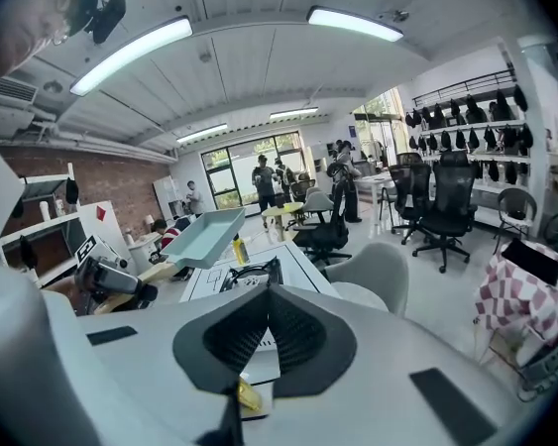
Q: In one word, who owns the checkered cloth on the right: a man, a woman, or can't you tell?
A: Unknown
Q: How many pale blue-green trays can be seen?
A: There is one pale blue-green tray.
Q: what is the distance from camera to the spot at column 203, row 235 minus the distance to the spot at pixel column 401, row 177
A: -1.09 meters
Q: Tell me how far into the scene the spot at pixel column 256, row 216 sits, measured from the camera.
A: 4.81 meters
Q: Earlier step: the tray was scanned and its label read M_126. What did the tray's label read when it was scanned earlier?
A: The tray's label read M_126.
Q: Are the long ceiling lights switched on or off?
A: Switched on
